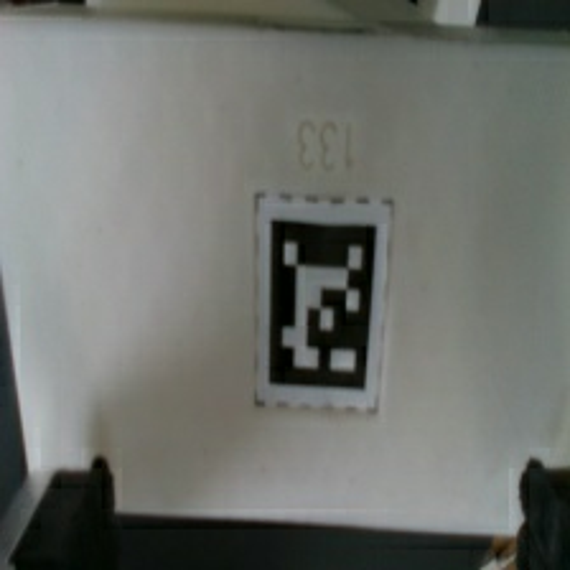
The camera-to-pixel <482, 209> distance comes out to 70 millimeters.
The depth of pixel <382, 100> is 66 millimeters.
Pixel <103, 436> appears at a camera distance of 82 millimeters.
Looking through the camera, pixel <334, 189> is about 69 millimeters away.
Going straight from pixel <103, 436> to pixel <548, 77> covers 89 millimeters.
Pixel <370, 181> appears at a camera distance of 69 millimeters.
